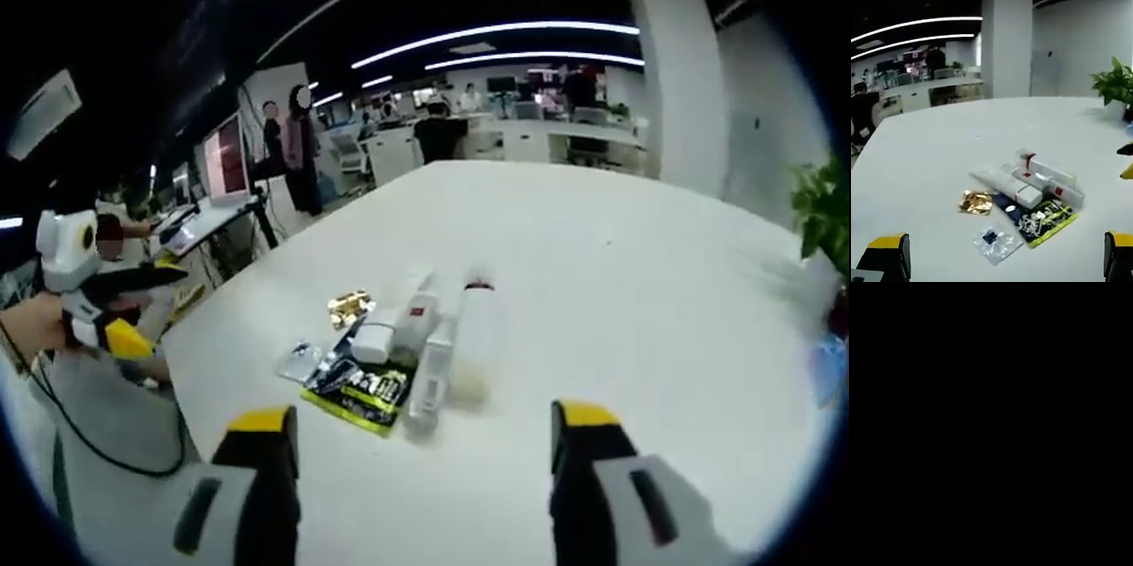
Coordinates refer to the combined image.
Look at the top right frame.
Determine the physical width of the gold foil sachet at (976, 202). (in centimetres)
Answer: 6 centimetres
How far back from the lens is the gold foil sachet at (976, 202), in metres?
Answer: 0.34 metres
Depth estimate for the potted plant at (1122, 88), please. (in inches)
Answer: 28 inches
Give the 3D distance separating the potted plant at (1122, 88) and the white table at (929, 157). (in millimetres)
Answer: 973 millimetres
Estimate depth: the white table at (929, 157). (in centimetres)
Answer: 48 centimetres
